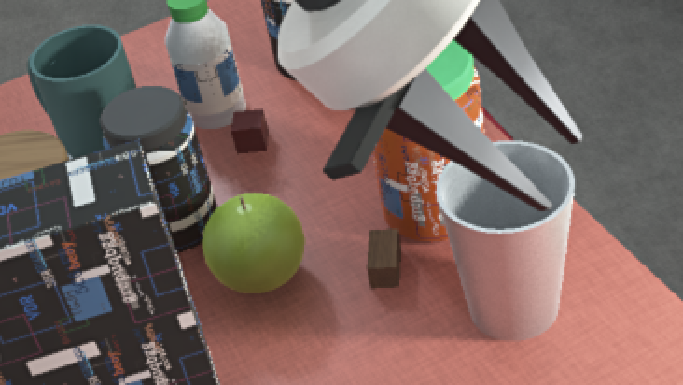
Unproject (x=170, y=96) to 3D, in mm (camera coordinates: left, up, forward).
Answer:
(120, 67, 872)

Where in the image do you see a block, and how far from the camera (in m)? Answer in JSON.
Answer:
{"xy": [250, 131], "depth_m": 0.981}

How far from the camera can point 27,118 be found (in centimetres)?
107.6

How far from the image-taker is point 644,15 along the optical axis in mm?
2213

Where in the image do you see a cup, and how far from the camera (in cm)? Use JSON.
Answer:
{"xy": [515, 258], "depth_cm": 74.6}

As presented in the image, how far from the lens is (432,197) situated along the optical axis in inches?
33.59

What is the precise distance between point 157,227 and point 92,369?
0.10 m

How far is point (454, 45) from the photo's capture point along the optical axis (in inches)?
32.79

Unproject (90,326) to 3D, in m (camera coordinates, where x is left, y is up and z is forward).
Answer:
(0.137, -0.073, 0.675)

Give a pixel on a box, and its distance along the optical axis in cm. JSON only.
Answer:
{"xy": [40, 335], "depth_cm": 66.9}

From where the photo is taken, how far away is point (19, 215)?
2.114 feet

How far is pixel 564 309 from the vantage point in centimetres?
82.4

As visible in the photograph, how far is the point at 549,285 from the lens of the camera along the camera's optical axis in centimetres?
77.8

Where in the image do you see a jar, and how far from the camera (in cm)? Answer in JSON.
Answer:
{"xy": [165, 157], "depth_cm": 85.7}

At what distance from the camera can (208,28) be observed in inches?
38.43
